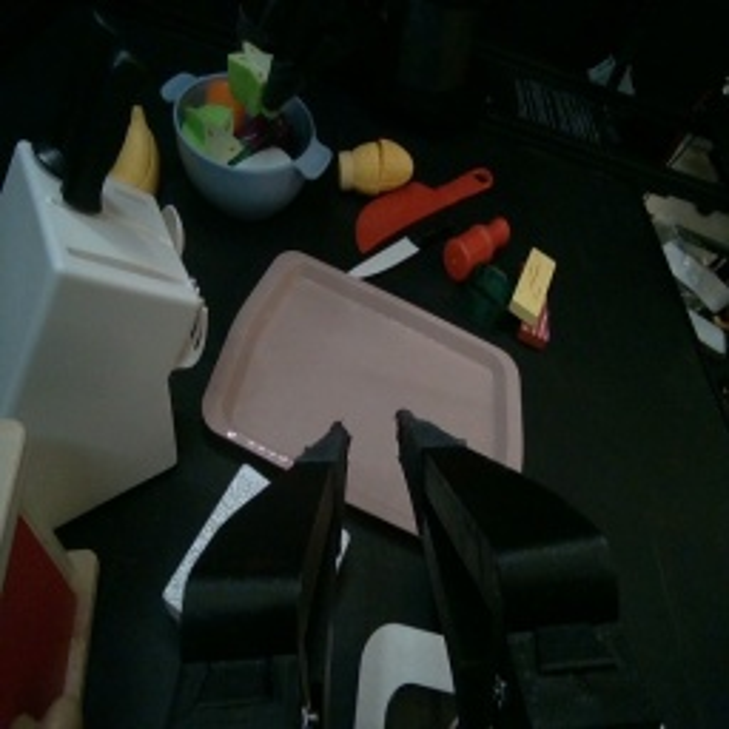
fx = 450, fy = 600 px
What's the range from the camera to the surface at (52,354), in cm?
20.0 cm

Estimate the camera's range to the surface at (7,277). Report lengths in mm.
210 mm

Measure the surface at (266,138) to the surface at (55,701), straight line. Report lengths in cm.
35.3 cm

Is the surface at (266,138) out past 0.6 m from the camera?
nope

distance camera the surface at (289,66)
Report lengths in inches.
12.9 in

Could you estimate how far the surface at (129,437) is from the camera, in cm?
26.0 cm

